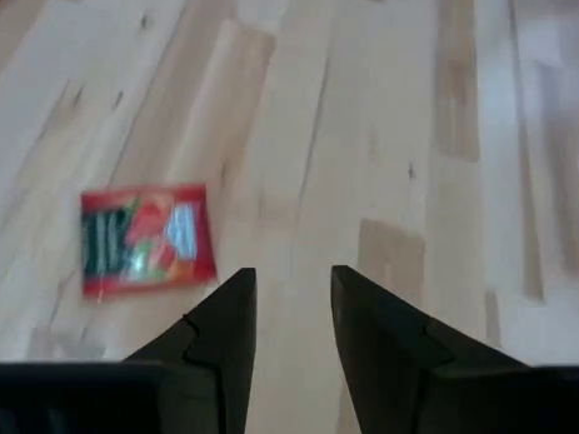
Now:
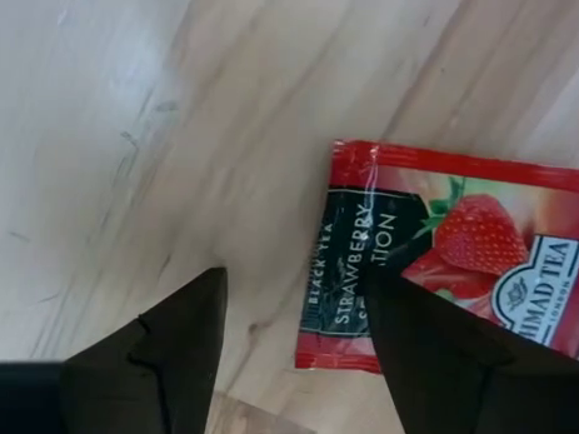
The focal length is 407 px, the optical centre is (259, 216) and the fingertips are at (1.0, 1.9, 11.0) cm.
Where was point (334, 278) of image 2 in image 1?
[96, 247]
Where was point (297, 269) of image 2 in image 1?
[80, 250]
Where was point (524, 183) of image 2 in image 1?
[162, 190]
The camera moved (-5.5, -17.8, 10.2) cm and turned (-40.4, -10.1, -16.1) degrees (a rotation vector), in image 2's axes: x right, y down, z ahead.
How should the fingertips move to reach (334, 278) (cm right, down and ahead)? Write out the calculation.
Match in image 1: (96, 247)
Lens distortion: small
With the camera's turn undone = (96, 247) rotated by (40.4, 10.1, 16.1) degrees = (189, -120)
Shift in y = -120 - 278 = -398 px
Pixels from centre = -120 - 216 = -336 px
Depth = (focal length * move down - pixels from centre * move ahead) / shift = (407 * (-17.8) - (-336) * 10.2) / (-398) = (-7244.6 - (-3427.2)) / (-398) = -3817.4 / (-398) = 9.6 cm
Right of the camera = (x - centre x) * depth / focal length = (334 - 259) * 9.6 / 407 = 1.8 cm
Down from the camera = (y - centre y) * depth / focal length = (278 - 216) * 9.6 / 407 = 1.5 cm
Offset = (right, down, depth) - fingertips = (1.8, 1.5, 9.6) - (1.0, 1.9, 11.0) = (0.8, -0.4, -1.4) cm
Would the fingertips close on that exact spot? yes
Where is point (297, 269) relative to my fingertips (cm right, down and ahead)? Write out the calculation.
Match in image 1: (80, 250)
Lens distortion: small
With the camera's turn undone = (80, 250) rotated by (40.4, 10.1, 16.1) degrees = (171, -121)
Shift in y = -121 - 269 = -390 px
Pixels from centre = -121 - 216 = -337 px
Depth = (focal length * move down - pixels from centre * move ahead) / shift = (407 * (-17.8) - (-337) * 10.2) / (-390) = (-7244.6 - (-3437.4)) / (-390) = -3807.2 / (-390) = 9.8 cm
Right of the camera = (x - centre x) * depth / focal length = (297 - 259) * 9.8 / 407 = 0.9 cm
Down from the camera = (y - centre y) * depth / focal length = (269 - 216) * 9.8 / 407 = 1.3 cm
Offset = (right, down, depth) - fingertips = (0.9, 1.3, 9.8) - (1.0, 1.9, 11.0) = (-0.1, -0.6, -1.2) cm
Would the fingertips close on that exact spot? maybe
